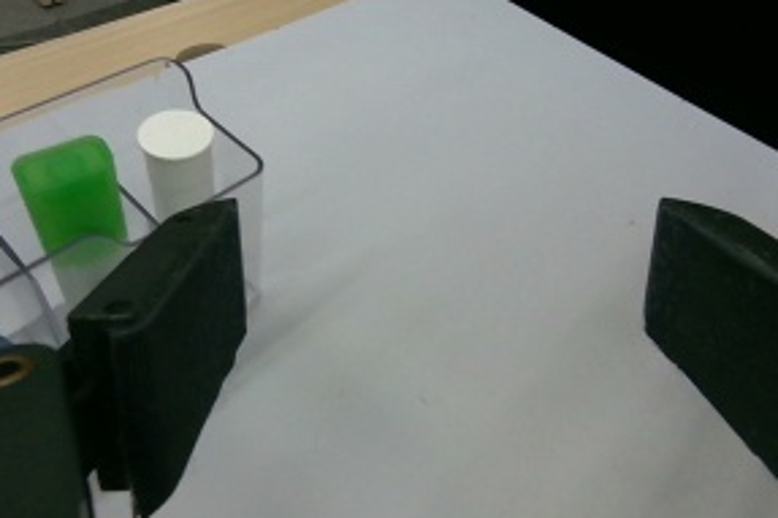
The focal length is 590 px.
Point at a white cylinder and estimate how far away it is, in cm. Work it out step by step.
Pixel: (177, 131)
Endpoints: (147, 169), (211, 154)
Size in pixels = sqrt((211 - 147)**2 + (169 - 154)**2) = 66 px
Physical size ~ 2.3 cm
Distance = focal length * physical size / size in pixels = 590 * 2.3 / 66 = 20.6 cm
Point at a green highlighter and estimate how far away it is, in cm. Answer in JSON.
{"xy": [66, 172], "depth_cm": 15.4}
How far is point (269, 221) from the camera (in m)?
0.309
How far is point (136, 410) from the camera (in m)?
0.066
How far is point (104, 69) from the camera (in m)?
0.402
